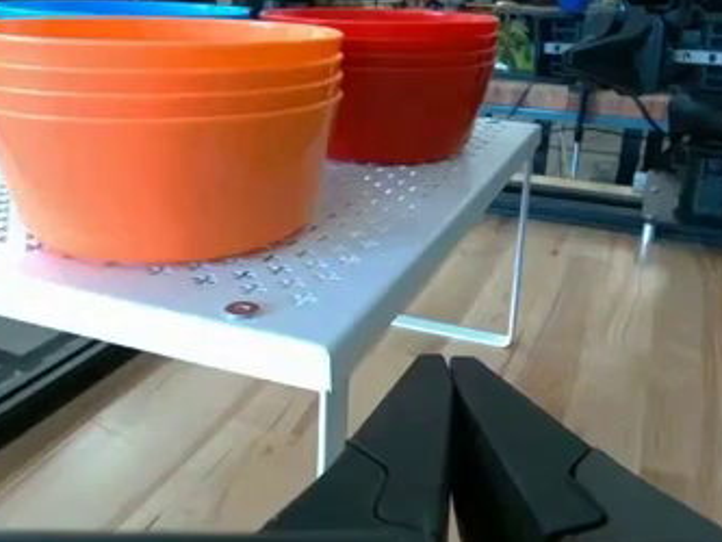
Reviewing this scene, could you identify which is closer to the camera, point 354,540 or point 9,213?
point 354,540

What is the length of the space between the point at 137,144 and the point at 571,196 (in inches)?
26.25

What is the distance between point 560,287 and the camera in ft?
1.966

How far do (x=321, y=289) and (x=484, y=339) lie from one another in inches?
12.63

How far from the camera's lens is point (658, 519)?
0.059 metres

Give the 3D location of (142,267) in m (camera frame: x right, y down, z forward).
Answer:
(-0.067, -0.001, 0.217)

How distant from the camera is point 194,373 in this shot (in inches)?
18.14

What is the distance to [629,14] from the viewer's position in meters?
0.559

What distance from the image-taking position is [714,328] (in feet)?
1.728

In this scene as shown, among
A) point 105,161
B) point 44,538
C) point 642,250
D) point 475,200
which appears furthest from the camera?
point 642,250

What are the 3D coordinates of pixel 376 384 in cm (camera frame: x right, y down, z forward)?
(1.0, 7.3, 45.0)

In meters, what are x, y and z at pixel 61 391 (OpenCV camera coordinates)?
(-0.181, 0.073, 0.432)

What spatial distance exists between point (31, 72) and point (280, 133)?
68 millimetres

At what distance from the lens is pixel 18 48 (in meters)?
0.193

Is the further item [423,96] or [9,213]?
[423,96]

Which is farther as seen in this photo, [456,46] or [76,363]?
[76,363]

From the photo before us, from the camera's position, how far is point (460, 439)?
0.280 feet

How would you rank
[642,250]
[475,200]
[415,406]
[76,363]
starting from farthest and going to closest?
[642,250] > [76,363] > [475,200] > [415,406]

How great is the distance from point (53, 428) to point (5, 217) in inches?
7.43

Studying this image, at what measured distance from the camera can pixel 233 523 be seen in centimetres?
33.5

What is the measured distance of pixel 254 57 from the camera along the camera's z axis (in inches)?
7.53

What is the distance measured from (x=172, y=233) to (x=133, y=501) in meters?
0.192

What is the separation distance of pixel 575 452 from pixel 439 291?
1.691ft
